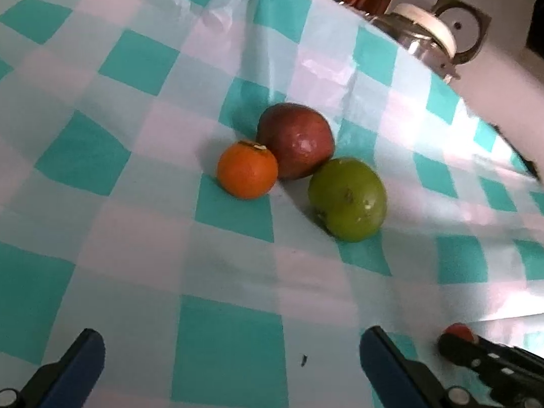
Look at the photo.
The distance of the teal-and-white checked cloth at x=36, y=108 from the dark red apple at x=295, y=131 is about 7.1 inches.
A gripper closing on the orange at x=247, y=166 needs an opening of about 1.6 inches.
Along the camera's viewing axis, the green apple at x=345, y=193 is 8.3 inches out.
